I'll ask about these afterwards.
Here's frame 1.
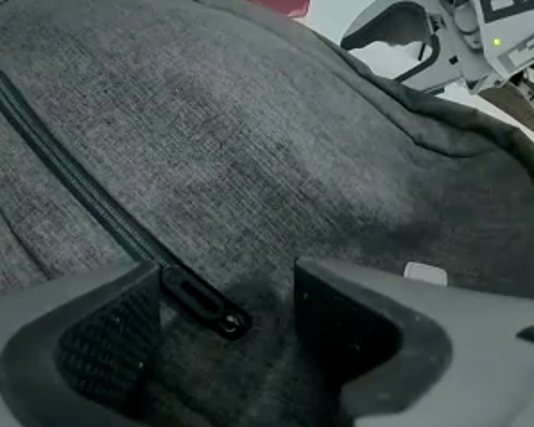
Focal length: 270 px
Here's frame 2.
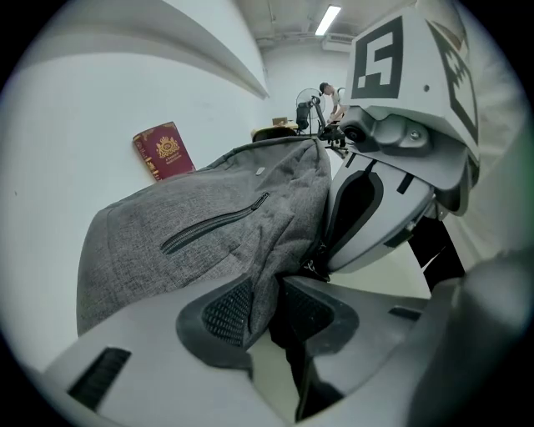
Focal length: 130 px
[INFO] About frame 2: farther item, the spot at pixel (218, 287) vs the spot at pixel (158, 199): The spot at pixel (158, 199).
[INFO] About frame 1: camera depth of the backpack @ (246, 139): 11.0 cm.
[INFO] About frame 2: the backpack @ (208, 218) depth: 12.6 cm.
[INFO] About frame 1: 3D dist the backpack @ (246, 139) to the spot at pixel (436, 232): 11.3 cm.
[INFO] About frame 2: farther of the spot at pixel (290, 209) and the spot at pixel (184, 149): The spot at pixel (184, 149).
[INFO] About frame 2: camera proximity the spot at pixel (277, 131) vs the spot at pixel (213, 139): The spot at pixel (213, 139).
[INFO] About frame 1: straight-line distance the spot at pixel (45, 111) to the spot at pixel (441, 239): 20.0 cm.
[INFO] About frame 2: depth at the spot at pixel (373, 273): 10.7 cm.
